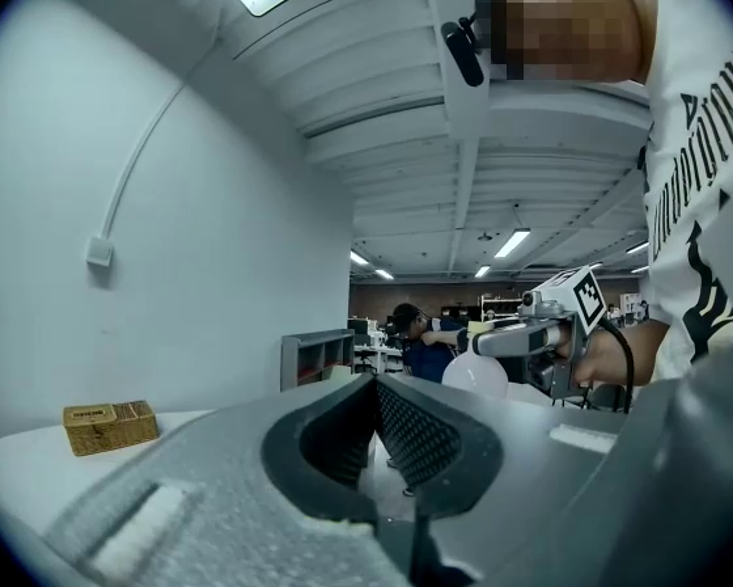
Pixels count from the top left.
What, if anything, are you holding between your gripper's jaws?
Nothing
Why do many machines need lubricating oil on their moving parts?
Oil reduces friction between moving parts, which cuts down on wear and heat.
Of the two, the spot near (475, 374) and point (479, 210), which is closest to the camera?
the spot near (475, 374)
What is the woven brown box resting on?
The woven brown box is on a white table.
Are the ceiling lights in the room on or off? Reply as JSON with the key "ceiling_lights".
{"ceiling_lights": "on"}
